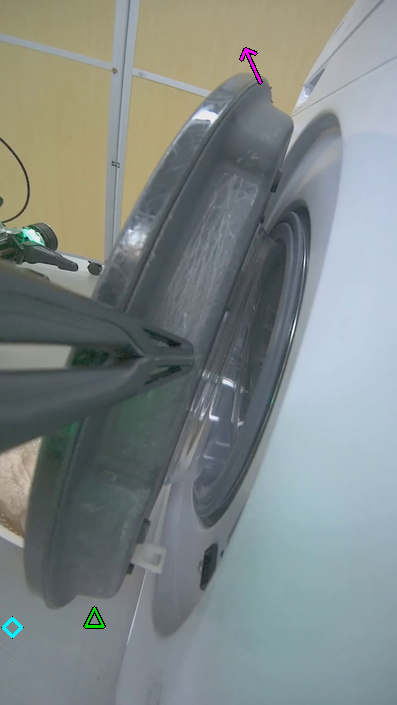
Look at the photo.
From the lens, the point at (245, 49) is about 62.6 cm away.
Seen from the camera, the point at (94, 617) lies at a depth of 46.0 cm.
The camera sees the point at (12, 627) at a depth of 42.4 cm.
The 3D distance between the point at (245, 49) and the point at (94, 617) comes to 126.1 cm.
